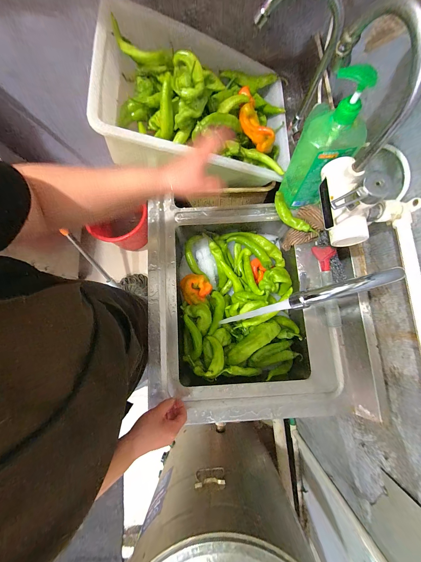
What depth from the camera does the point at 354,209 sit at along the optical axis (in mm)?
349

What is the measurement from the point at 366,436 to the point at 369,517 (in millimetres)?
213

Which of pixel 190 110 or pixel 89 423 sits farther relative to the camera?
pixel 190 110

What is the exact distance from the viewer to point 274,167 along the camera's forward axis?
0.550m

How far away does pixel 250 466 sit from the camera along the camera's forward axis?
73.2 centimetres

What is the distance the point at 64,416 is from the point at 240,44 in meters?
0.946

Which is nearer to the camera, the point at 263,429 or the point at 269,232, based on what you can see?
the point at 269,232

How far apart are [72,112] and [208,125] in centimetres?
68.6

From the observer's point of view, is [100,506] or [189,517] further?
[100,506]

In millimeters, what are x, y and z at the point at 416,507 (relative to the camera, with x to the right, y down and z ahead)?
(381, 418, 408)

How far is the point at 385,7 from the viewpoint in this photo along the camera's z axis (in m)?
0.239

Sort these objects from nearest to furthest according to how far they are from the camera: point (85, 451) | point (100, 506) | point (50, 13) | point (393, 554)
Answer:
point (85, 451)
point (393, 554)
point (50, 13)
point (100, 506)

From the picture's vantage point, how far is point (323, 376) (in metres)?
0.511

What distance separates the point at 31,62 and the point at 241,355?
3.596 ft

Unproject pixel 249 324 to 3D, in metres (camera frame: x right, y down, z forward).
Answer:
(0.106, 0.117, 0.593)

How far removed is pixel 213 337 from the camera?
0.564 metres

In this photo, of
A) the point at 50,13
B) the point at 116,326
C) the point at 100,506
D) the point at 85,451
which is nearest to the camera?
the point at 85,451

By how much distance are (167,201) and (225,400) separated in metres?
0.515

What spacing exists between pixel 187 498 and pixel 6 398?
627mm

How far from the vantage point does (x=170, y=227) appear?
578 mm

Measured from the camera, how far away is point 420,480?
40.0 cm

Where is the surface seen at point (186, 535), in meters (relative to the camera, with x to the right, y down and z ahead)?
(-0.051, 0.542, 0.471)

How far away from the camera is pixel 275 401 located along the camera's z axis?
0.495 m
